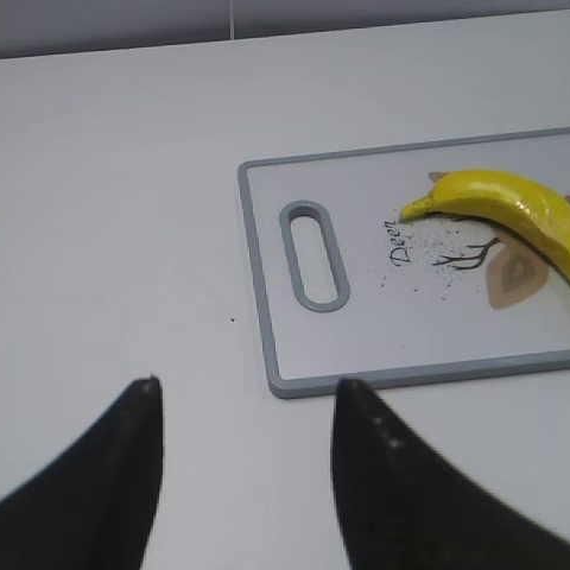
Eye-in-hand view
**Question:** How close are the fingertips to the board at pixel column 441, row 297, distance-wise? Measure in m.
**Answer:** 0.323 m

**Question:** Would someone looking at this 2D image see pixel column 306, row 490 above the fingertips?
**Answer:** no

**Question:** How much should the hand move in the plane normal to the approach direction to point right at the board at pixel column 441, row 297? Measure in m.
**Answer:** right by 0.140 m / down by 0.091 m

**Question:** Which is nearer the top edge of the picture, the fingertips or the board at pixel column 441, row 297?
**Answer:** the board at pixel column 441, row 297

